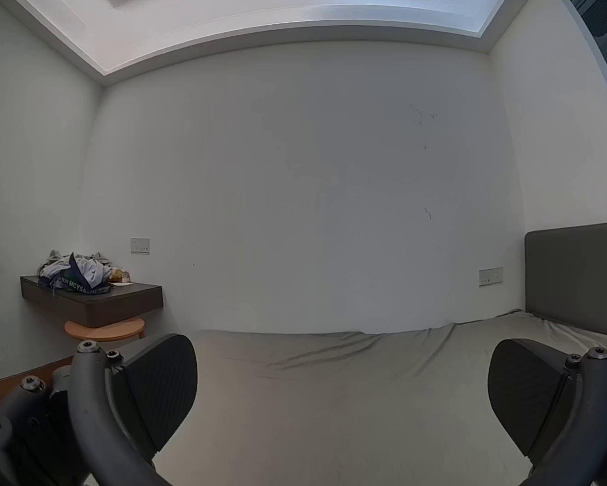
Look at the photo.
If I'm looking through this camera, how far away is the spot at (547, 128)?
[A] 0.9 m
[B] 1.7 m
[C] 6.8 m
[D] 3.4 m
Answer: A
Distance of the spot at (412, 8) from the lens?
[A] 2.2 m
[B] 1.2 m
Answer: B
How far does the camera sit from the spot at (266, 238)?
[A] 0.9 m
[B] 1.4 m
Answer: B
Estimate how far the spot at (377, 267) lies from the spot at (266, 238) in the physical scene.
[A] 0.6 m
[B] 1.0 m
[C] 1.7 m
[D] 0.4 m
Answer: A
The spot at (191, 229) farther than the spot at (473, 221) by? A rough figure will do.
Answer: 0.2 m
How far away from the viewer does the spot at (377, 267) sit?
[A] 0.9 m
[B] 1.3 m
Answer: B
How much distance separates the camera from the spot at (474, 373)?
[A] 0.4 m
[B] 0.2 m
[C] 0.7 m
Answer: C
